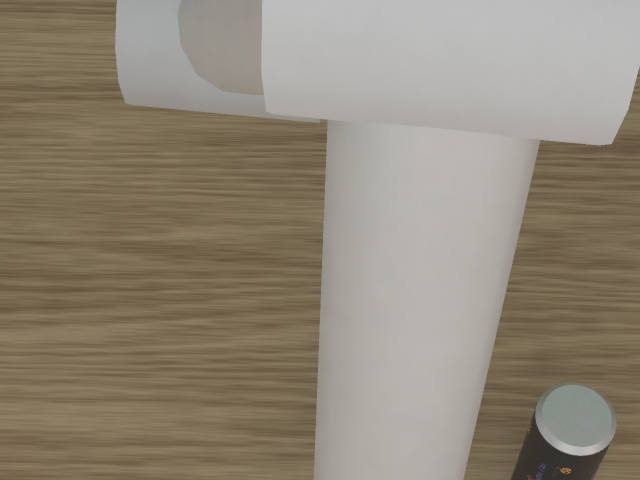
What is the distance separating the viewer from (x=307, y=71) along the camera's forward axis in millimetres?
324

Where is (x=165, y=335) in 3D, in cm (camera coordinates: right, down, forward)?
(-12.6, 7.8, 94.8)

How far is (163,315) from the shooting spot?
37.76 inches

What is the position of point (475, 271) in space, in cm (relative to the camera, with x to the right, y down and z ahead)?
(5.4, 1.1, 40.5)

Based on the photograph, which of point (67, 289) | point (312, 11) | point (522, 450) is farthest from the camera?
point (67, 289)

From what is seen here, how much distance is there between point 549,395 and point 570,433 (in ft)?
0.097

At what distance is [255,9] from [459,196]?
0.385 ft

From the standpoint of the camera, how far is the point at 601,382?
92.8 cm

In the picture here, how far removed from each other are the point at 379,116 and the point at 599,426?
0.474m

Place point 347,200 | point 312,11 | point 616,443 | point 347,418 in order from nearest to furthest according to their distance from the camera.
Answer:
point 312,11 < point 347,200 < point 347,418 < point 616,443

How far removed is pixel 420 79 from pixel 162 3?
0.283 metres

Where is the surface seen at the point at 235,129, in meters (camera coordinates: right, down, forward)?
(-0.078, -0.102, 1.077)

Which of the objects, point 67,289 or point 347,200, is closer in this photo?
point 347,200

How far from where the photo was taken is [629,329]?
956 mm

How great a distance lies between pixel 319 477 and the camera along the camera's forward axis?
1.795 feet

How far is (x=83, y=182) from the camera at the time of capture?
40.90 inches

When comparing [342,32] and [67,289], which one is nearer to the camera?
[342,32]

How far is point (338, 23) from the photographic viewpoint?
31.2cm

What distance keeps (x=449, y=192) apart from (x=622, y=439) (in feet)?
1.929

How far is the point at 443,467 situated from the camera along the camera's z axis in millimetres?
507

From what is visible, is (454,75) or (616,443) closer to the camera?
(454,75)

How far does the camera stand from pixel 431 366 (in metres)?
0.441

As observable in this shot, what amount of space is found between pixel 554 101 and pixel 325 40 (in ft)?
0.214
